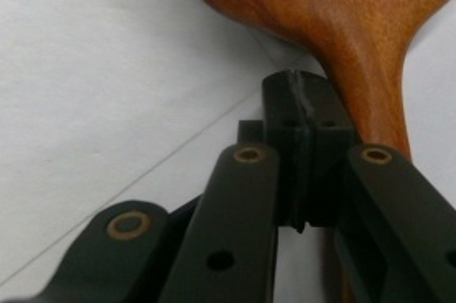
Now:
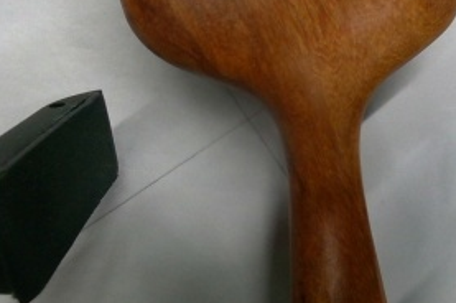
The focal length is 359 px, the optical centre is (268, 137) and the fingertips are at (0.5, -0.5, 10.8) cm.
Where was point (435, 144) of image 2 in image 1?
[451, 90]
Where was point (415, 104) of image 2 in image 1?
[434, 54]
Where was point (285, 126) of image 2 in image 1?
[338, 71]
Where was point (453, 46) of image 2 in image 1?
out of view
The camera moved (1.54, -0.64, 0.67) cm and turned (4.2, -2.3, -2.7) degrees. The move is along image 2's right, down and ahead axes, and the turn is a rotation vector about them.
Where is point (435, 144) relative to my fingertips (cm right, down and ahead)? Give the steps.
Same point in image 1: (451, 90)
Lens distortion: small
Corrected for the turn = (451, 90) rotated by (-4.2, 2.3, 2.7) degrees = (470, 125)
Parallax in x = 470 - 435 = 35 px
Pixels from centre = 470 - 268 = 202 px
Depth = (focal length × move right - pixels from centre × move ahead) / parallax = (359 × 1.54 - 202 × 0.67) / 35 = (552.86 - 135.34) / 35 = 417.52 / 35 = 11.9 cm
Right of the camera = (x - centre x) × depth / focal length = (435 - 268) × 11.9 / 359 = 5.5 cm
Down from the camera = (y - centre y) × depth / focal length = (144 - 137) × 11.9 / 359 = 0.2 cm
From the fingertips = (right, down, depth) - fingertips = (5.5, 0.2, 11.9) - (0.5, -0.5, 10.8) = (5.0, 0.7, 1.1) cm
Between the fingers? no
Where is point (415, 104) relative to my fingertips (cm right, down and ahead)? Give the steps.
Same point in image 1: (434, 54)
Lens distortion: small
Corrected for the turn = (434, 54) rotated by (-4.2, 2.3, 2.7) degrees = (453, 88)
Parallax in x = 453 - 415 = 38 px
Pixels from centre = 453 - 268 = 185 px
Depth = (focal length × move right - pixels from centre × move ahead) / parallax = (359 × 1.54 - 185 × 0.67) / 38 = (552.86 - 123.95) / 38 = 428.91 / 38 = 11.3 cm
Right of the camera = (x - centre x) × depth / focal length = (415 - 268) × 11.3 / 359 = 4.6 cm
Down from the camera = (y - centre y) × depth / focal length = (104 - 137) × 11.3 / 359 = -1.0 cm
From the fingertips = (right, down, depth) - fingertips = (4.6, -1.0, 11.3) - (0.5, -0.5, 10.8) = (4.1, -0.5, 0.5) cm
Between the fingers? maybe
